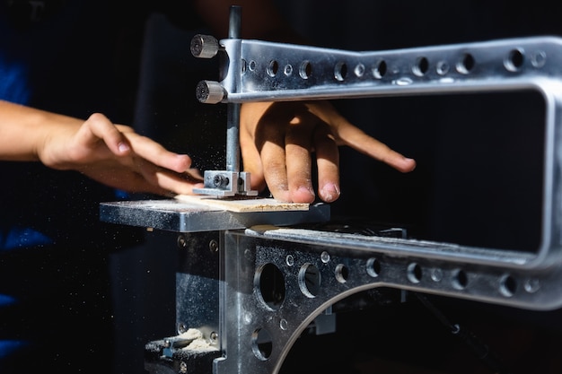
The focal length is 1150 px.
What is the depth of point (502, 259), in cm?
80.6
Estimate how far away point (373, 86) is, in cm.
86.3
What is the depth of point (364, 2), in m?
1.389
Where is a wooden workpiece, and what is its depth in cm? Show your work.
Position in the image: (242, 204)
Edges: (175, 197), (308, 208)
Size in pixels = √((308 − 175)² + (208 − 197)²) = 133 px
Real size ≈ 11.5 cm
Depth = focal length × real size / size in pixels = 1150 × 11.5 / 133 = 99.4 cm
